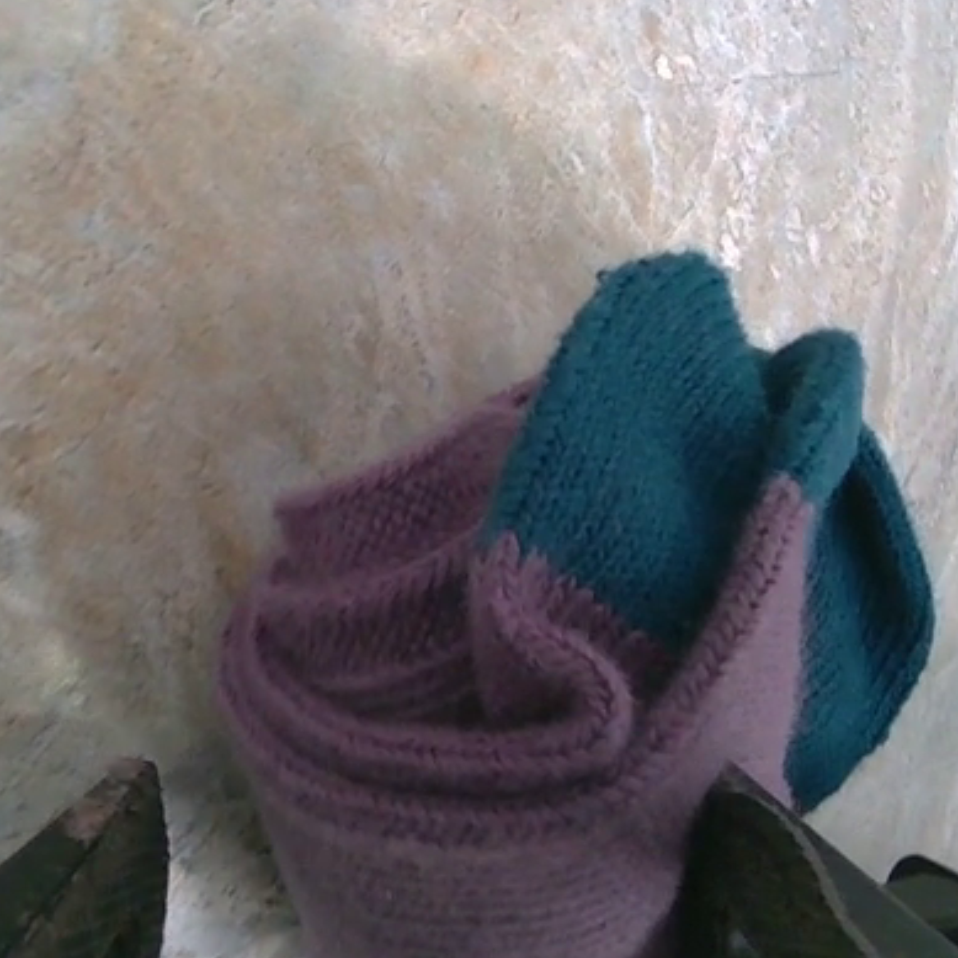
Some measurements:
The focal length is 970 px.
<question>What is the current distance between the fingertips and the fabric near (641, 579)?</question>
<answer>3.3 centimeters</answer>
